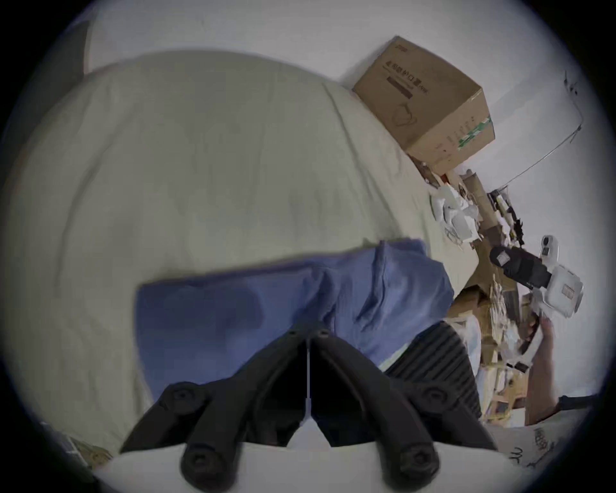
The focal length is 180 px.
(1) whats closer to the camera the spot at (245,161) or the spot at (218,345)
Solution: the spot at (218,345)
(2) For this image, determine the depth of the spot at (331,120). [centimeters]
Solution: 41.5 cm
(3) Relative to the spot at (392,393), how far back does the spot at (175,132) sit (centimeters)?
Solution: 15.0 cm
(4) Compute the depth of the spot at (151,263) in camera coordinates. [centimeters]
Solution: 13.2 cm
(5) Judging from the image, how far is the spot at (175,132) from the spot at (245,161) (centimeters)?
Solution: 13.0 cm
(6) From this vantage point, how far off is the spot at (357,281) (centimeters)?
Solution: 22.7 cm
(7) how far apart the spot at (151,263) and the spot at (357,281)
[centimeters]
Solution: 23.4 cm
